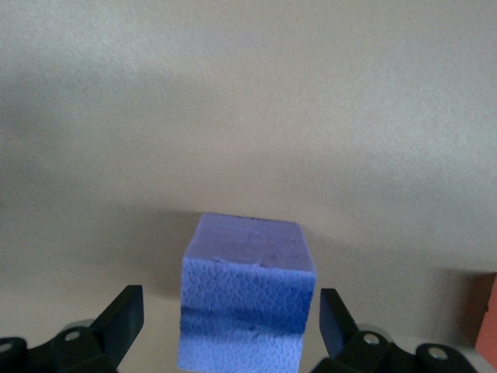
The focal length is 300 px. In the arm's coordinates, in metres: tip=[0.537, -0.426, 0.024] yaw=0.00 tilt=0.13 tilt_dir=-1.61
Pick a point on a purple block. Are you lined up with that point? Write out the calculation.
Purple block: pixel (247, 291)
Where the gripper would land: (232, 303)
Error right in the image ≈ 0.009 m
Error up in the image ≈ 0.025 m
Image right, in the arm's axes = (cos(yaw), sin(yaw)) = (cos(0.00), sin(0.00)) = (1.000, 0.000)
Image up, in the arm's axes = (-sin(yaw), cos(yaw)) = (0.000, 1.000)
Move = error right · image right + error up · image up = 0.009 · (1.000, 0.000) + 0.025 · (0.000, 1.000) = (0.009, 0.025) m
Goal = tip + move = (0.537, -0.426) + (0.009, 0.025) = (0.546, -0.401) m
Distance to move = √(0.009² + 0.025²) = 0.027 m
Lined up (within 0.02 m)? 0.027 ≥ 0.02, so no
